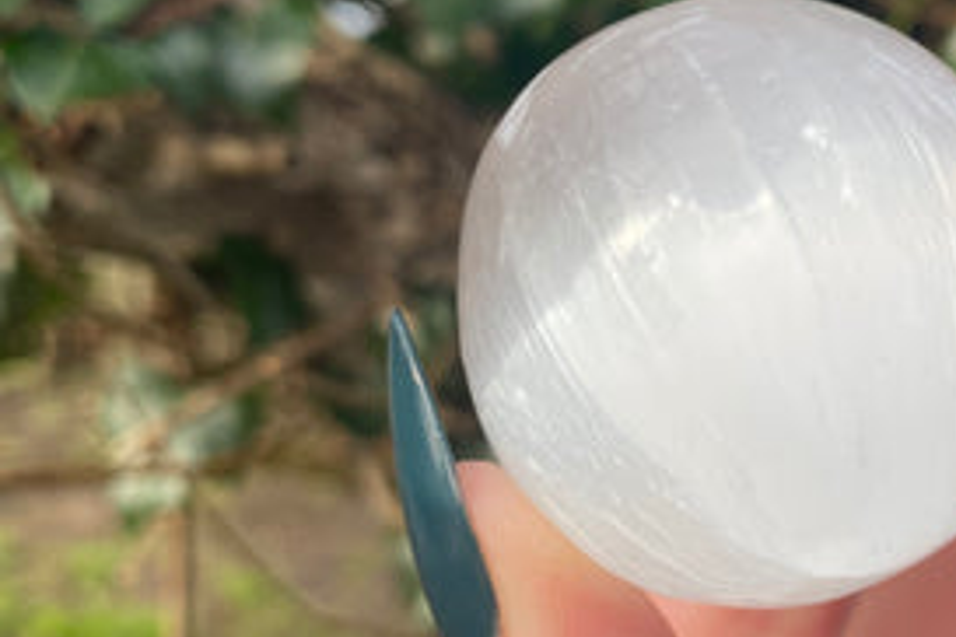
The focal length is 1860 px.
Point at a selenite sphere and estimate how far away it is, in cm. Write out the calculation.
Pixel: (754, 302)
Edge pixels: (600, 36), (908, 561)
Span in the image = sqrt((908 - 600)^2 + (561 - 36)^2) = 609 px
Physical span: about 4.9 cm
Depth = focal length * physical span / span in the image = 1860 * 4.9 / 609 = 15.0 cm
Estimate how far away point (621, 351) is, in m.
0.15
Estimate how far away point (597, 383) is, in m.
0.15
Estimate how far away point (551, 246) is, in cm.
15.1
